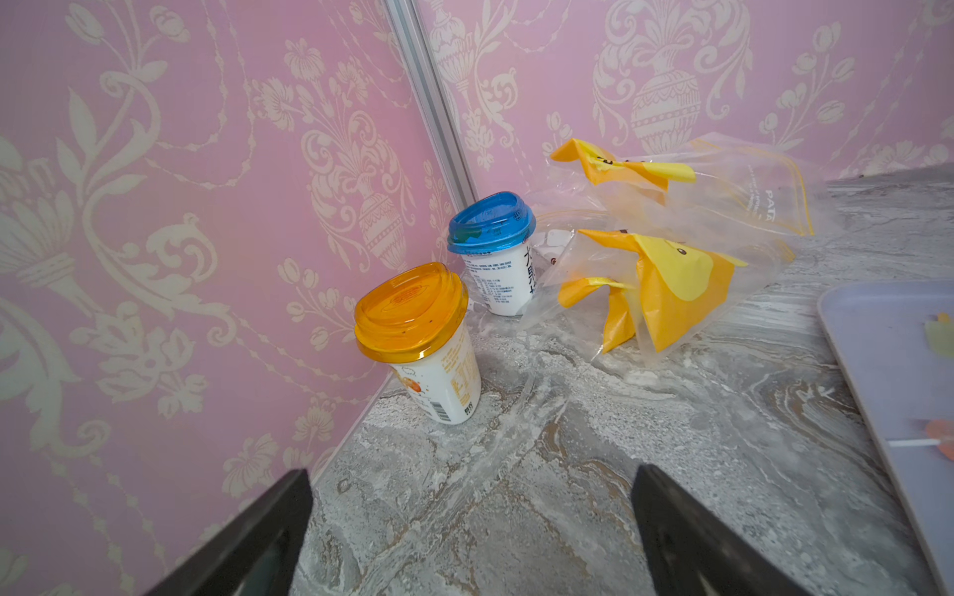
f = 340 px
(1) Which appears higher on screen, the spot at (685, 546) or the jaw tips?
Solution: The jaw tips
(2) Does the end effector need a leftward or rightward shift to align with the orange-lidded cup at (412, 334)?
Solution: Left
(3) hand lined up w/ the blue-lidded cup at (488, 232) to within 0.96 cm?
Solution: Nope
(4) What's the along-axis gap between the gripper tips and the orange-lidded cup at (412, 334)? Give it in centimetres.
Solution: 13.3 cm
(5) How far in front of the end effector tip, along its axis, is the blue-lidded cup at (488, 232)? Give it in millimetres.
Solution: 266 mm
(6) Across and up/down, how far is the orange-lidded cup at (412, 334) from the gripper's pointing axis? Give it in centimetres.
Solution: 4.2 cm to the left, 4.1 cm down
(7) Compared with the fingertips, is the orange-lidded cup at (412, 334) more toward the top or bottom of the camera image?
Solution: Top
